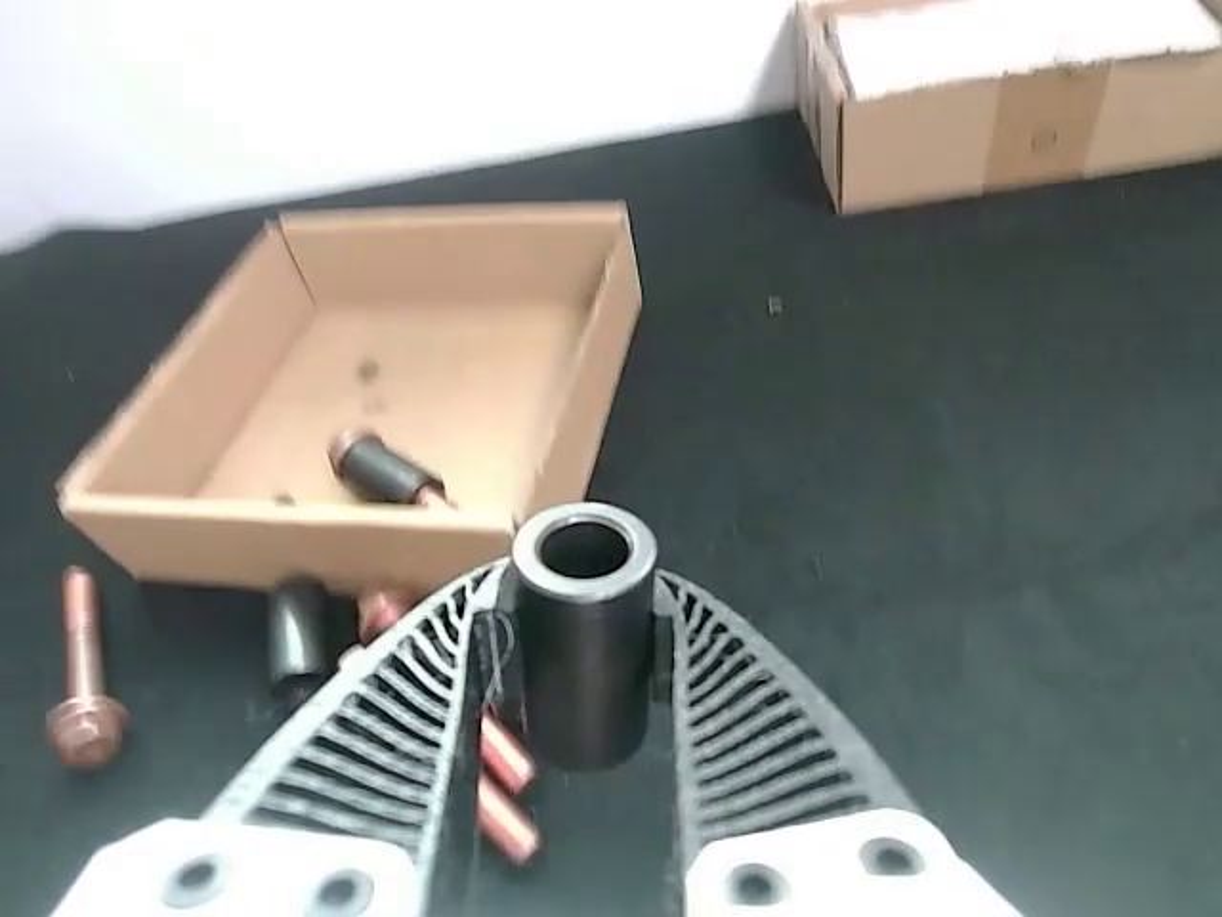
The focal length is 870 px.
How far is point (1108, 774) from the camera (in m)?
0.20
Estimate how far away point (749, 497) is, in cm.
27.8
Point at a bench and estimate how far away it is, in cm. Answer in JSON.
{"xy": [993, 480], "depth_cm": 26.4}
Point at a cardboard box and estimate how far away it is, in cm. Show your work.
Pixel: (596, 365)
Endpoints: (120, 409), (616, 392)
Apparent size = sqrt((616 - 120)^2 + (409 - 392)^2) = 496 px
True size: about 16.9 cm
Distance = focal length * true size / apparent size = 870 * 16.9 / 496 = 29.6 cm
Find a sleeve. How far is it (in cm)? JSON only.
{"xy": [583, 660], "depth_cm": 11.5}
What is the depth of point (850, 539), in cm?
25.9
